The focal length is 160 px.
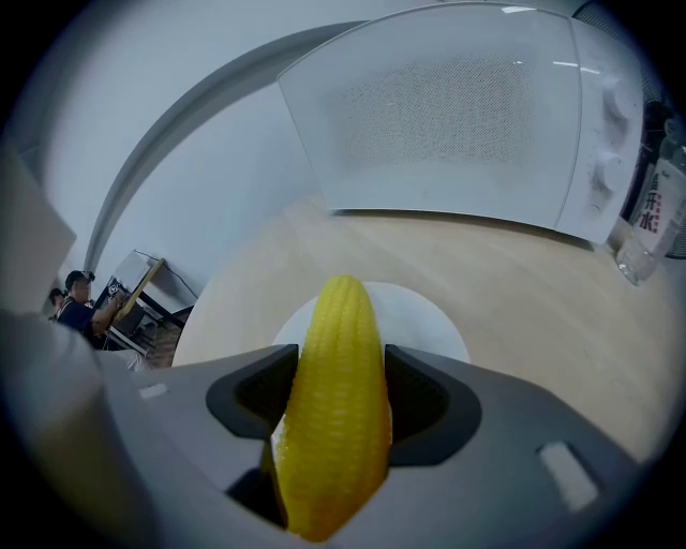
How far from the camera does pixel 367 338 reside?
93 mm

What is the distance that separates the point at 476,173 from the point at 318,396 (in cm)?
24.5

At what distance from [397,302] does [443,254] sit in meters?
0.088

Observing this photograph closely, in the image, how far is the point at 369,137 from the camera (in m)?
0.171

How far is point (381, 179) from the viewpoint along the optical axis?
208 millimetres

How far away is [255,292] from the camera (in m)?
0.221

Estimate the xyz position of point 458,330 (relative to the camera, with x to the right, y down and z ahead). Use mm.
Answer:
(93, 49, 110)

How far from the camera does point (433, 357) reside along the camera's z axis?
6.6 centimetres

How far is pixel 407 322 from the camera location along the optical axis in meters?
0.122

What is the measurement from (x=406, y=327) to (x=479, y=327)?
0.063 meters

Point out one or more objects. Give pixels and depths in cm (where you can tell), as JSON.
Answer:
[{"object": "white plate", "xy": [429, 315], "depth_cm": 11.9}, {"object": "round wooden table", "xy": [515, 278]}, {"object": "yellow corn cob", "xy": [338, 397], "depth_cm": 6.5}]

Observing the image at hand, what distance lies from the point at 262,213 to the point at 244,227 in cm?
16.5

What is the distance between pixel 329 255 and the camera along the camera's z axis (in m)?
0.228

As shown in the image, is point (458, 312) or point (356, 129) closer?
point (458, 312)

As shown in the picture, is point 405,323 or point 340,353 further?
point 405,323

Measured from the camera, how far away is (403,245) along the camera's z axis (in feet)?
0.651

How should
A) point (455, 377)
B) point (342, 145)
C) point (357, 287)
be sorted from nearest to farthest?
point (455, 377) → point (357, 287) → point (342, 145)

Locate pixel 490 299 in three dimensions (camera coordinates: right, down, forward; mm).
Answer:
(134, 27, 115)
